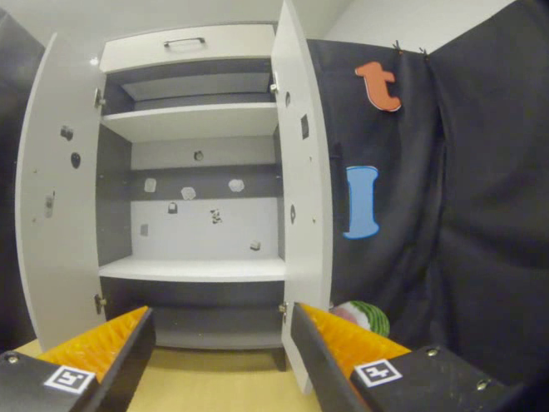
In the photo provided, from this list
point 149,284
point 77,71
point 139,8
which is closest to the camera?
point 77,71

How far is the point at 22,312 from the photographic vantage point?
1.673 ft

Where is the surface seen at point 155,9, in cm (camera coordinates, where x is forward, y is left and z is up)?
(116.8, 68.3, 147.9)

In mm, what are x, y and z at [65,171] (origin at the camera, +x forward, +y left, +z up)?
(339, 342, 64)

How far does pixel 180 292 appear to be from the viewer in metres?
0.67

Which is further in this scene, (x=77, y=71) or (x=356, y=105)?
(x=356, y=105)

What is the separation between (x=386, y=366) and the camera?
7.6cm

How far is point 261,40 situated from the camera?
0.52m

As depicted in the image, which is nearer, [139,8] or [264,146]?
[264,146]

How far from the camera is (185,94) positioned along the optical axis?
66.1cm

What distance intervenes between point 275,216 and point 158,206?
0.34 metres

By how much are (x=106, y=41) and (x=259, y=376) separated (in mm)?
990

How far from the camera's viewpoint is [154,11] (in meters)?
1.18

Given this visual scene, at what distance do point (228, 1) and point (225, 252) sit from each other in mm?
1746

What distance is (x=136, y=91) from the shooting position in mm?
595

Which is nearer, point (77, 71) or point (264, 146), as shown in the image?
point (77, 71)

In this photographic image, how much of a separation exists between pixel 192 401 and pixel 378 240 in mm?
733

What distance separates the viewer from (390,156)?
0.83 metres

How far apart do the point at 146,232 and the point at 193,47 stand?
1.947 ft

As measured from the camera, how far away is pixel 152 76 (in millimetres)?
538

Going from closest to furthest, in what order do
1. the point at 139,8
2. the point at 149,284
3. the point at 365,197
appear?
the point at 149,284 → the point at 365,197 → the point at 139,8

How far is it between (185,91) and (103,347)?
724 millimetres

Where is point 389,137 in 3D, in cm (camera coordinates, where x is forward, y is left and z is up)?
(83.5, -40.6, 25.6)
